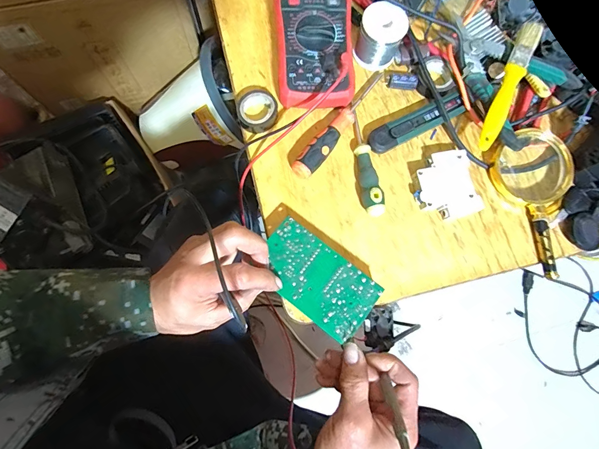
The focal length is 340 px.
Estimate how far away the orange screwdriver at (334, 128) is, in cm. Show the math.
Opposite edges: (383, 72), (296, 175)
Actual size across the line of sight ≈ 15.8 cm
Size in the image = √((383 - 296)² + (175 - 72)²) = 135 px
Depth = focal length · actual size / size in the image = 340 · 15.8 / 135 = 39.8 cm
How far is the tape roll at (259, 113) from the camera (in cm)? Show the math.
Opposite edges: (257, 87), (257, 134)
Actual size across the line of sight ≈ 5.4 cm
Size in the image = 134 - 87 = 47 px
Depth = focal length · actual size / size in the image = 340 · 5.4 / 47 = 39.1 cm
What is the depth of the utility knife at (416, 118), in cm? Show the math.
Opposite edges: (369, 146), (462, 100)
Actual size across the line of sight ≈ 12.4 cm
Size in the image = √((462 - 369)² + (146 - 100)²) = 104 px
Depth = focal length · actual size / size in the image = 340 · 12.4 / 104 = 40.5 cm
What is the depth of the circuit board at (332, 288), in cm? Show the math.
Opposite edges: (267, 240), (366, 318)
Actual size across the line of sight ≈ 12.7 cm
Size in the image = √((366 - 267)² + (318 - 240)²) = 126 px
Depth = focal length · actual size / size in the image = 340 · 12.7 / 126 = 34.3 cm
